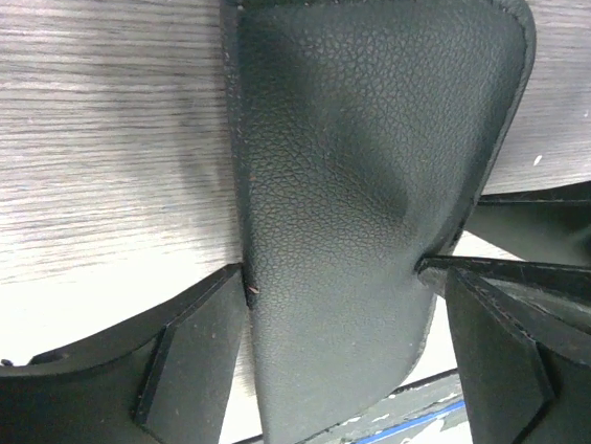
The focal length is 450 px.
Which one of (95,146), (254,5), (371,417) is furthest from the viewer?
(371,417)

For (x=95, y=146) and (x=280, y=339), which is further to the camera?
(x=280, y=339)

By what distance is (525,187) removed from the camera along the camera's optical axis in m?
0.213

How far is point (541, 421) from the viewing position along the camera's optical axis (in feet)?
0.228

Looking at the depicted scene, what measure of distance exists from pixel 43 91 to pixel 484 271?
0.138m

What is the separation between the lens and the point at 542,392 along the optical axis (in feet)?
0.225

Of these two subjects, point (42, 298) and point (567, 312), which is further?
point (42, 298)

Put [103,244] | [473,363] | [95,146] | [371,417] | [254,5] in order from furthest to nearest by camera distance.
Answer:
[371,417] → [103,244] → [95,146] → [473,363] → [254,5]

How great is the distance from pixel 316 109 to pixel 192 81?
3.8 cm

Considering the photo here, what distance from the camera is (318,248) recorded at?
14.6cm

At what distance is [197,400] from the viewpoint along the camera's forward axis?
0.103m

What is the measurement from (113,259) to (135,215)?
0.063 ft

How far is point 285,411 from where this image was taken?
21.0cm

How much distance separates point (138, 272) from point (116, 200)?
0.105ft

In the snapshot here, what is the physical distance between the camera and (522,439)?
77 millimetres

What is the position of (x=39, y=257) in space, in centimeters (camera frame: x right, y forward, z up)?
(-7.7, 14.7, -1.1)

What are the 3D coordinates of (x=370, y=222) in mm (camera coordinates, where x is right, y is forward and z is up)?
(25, 147, 0)

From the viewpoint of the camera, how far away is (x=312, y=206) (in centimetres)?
13.3

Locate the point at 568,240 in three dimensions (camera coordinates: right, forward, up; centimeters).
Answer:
(11.0, 16.9, -0.7)

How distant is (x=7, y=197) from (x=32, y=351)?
0.068 metres

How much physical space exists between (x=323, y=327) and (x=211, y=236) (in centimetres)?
5.5

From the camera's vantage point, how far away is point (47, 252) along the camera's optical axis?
0.482 feet

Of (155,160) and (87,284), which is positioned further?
(87,284)
